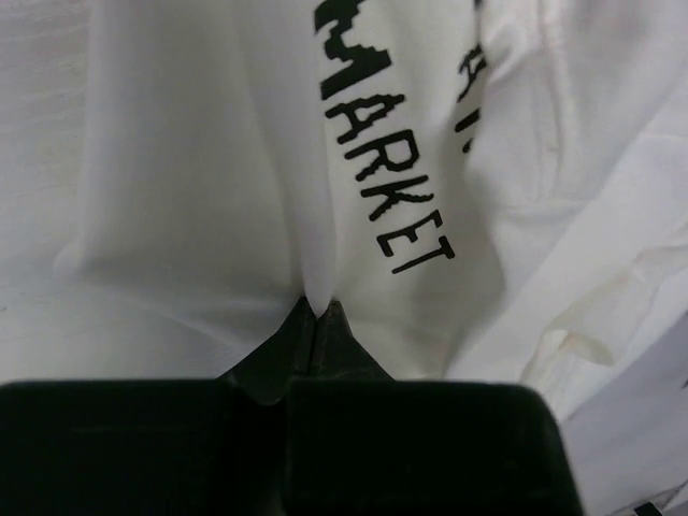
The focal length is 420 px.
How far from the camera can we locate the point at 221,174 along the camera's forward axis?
0.115 meters

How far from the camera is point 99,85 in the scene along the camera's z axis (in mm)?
93

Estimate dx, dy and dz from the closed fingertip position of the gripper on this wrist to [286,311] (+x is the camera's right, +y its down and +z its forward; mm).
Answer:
(-12, 0, -2)

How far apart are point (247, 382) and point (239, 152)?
6.3cm

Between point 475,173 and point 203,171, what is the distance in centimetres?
8.6

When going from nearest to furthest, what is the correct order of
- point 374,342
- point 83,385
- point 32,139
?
point 83,385
point 32,139
point 374,342

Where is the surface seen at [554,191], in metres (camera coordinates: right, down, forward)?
(0.081, -0.026, 0.156)

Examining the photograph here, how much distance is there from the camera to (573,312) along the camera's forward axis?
204 mm

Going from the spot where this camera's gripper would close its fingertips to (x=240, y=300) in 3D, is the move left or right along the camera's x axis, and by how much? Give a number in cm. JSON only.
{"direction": "left", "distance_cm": 2.6}

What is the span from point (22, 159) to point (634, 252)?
0.238 m

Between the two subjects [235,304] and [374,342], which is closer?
[235,304]

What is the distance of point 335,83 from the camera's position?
110 millimetres

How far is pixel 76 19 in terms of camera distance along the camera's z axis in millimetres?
85

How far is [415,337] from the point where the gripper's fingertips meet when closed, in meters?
0.049

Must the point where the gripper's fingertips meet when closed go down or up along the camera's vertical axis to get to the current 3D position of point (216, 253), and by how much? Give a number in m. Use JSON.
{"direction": "up", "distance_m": 0.019}

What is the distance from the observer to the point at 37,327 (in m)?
0.124

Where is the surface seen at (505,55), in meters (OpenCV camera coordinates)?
(0.049, -0.060, 0.121)

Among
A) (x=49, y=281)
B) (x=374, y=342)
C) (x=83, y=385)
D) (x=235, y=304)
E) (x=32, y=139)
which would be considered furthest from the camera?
(x=374, y=342)

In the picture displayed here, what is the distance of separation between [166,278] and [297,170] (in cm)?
5.1

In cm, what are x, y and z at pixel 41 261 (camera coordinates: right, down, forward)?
(-7.9, 0.0, 11.2)

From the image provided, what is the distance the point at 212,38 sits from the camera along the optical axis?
94 mm

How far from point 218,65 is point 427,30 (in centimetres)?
5.4

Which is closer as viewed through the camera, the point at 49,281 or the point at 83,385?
the point at 83,385

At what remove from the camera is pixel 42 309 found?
0.396 ft

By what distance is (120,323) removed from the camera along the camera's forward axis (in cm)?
13.2

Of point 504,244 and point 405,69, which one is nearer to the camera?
point 405,69

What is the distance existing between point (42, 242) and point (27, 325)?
3.0cm
